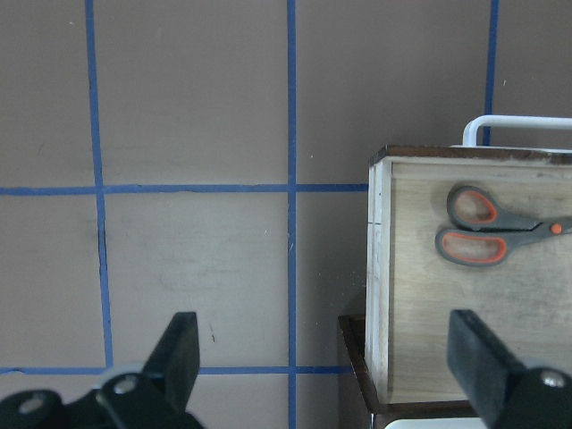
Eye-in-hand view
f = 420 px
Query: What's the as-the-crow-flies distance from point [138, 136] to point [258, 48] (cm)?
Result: 18.0 cm
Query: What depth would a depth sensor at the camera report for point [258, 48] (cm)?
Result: 50.0 cm
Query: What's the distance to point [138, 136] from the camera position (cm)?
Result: 51.1 cm
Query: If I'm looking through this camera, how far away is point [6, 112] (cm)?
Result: 50.6 cm
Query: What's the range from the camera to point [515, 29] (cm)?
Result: 49.9 cm
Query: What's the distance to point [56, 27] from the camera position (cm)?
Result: 49.5 cm
